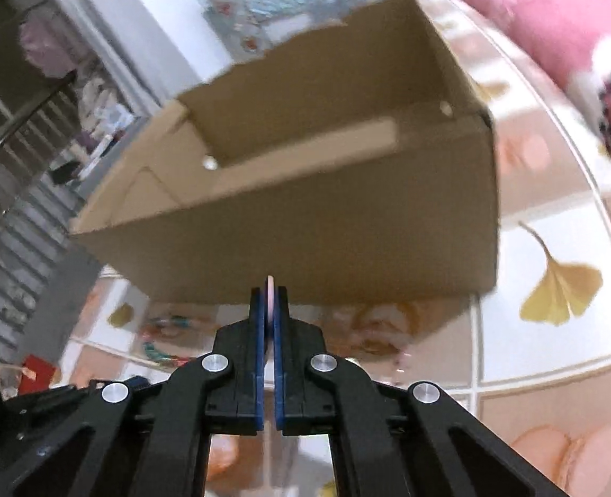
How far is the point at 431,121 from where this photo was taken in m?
0.262

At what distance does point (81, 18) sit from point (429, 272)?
6.975ft

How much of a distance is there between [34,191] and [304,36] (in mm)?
2670

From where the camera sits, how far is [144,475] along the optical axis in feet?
0.141

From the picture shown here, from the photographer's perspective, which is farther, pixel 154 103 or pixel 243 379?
pixel 154 103

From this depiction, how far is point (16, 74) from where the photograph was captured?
5.163 feet

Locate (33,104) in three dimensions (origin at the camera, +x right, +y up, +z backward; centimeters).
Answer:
(-222.9, 114.2, -176.8)

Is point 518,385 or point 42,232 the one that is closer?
point 518,385

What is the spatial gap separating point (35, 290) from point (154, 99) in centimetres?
171.6

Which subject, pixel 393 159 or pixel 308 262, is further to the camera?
pixel 308 262

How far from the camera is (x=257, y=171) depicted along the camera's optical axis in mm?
358

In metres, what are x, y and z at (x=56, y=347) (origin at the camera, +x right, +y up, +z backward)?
(-1.327, -0.585, -1.326)

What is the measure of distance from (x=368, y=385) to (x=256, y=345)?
1.34 inches

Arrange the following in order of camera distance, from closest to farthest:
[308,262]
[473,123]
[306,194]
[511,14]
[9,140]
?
[473,123] → [306,194] → [308,262] → [511,14] → [9,140]

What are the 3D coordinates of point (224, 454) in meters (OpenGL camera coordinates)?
(-0.047, -0.131, -0.171)

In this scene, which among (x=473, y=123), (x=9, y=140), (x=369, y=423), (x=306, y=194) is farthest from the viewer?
(x=9, y=140)

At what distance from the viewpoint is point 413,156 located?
9.4 cm

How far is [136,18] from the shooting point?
1.310 metres

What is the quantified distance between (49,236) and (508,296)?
2.806 meters

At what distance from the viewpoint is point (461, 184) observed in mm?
100

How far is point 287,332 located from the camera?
0.095m

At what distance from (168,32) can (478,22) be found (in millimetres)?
1790

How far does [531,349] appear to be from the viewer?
0.420 feet
